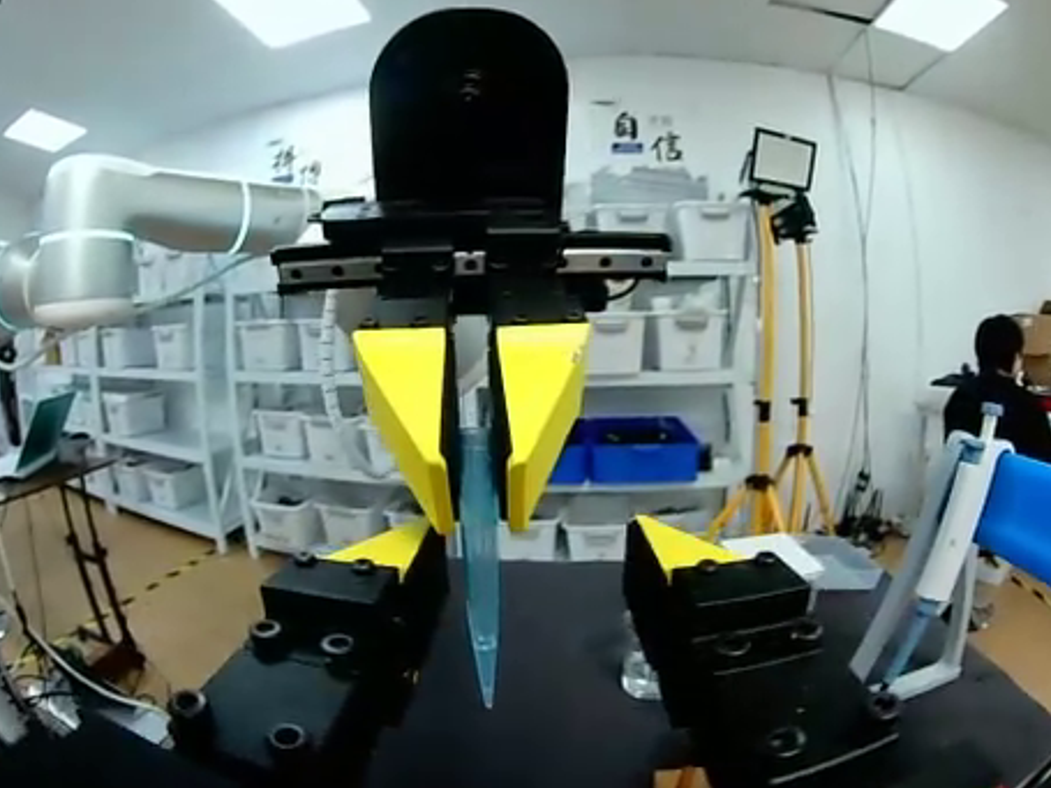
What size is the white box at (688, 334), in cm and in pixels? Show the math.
Actual size ≈ 23.8 cm
Endpoints: (686, 369), (690, 307)
Apparent size = sqrt((690 - 686)^2 + (369 - 307)^2) = 62 px
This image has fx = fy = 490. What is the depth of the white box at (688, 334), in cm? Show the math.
Distance from the camera = focal length * actual size / apparent size = 490 * 23.8 / 62 = 188.1 cm
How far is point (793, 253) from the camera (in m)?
2.176
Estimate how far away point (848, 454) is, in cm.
219.5
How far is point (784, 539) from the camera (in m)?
0.575
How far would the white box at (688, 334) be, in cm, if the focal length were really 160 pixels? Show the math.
Distance from the camera = focal length * actual size / apparent size = 160 * 23.8 / 62 = 61.4 cm
